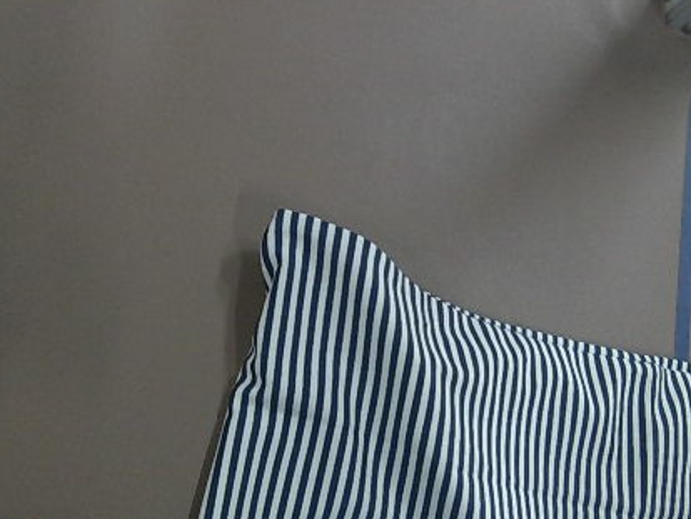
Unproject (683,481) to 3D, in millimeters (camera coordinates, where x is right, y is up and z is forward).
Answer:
(169, -111, 385)

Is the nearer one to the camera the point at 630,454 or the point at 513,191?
the point at 630,454

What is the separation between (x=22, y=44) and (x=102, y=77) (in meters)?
0.035

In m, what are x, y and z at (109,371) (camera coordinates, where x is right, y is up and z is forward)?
(-0.094, -0.045, 0.307)

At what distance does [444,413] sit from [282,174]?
0.132 m

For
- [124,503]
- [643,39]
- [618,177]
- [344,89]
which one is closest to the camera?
[124,503]

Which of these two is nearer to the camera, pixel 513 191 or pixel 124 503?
pixel 124 503

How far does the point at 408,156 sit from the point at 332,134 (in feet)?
0.132

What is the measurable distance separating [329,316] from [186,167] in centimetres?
9.2

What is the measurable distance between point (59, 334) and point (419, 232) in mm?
174

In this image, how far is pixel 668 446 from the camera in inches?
15.28

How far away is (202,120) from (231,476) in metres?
0.160

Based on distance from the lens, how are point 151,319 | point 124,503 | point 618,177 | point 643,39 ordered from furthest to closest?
1. point 643,39
2. point 618,177
3. point 151,319
4. point 124,503

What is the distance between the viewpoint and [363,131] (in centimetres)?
38.9

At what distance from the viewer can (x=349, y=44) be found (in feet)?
1.325

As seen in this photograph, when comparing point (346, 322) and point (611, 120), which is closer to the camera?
point (346, 322)

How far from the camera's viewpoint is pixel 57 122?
0.334m

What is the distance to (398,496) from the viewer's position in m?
0.329

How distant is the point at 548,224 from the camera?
0.412 meters

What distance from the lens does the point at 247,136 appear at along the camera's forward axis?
36.5 cm

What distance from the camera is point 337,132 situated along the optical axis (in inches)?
15.11

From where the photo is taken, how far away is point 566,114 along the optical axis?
17.41 inches

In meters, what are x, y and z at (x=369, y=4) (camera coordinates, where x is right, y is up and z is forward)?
(0.013, 0.134, 0.417)
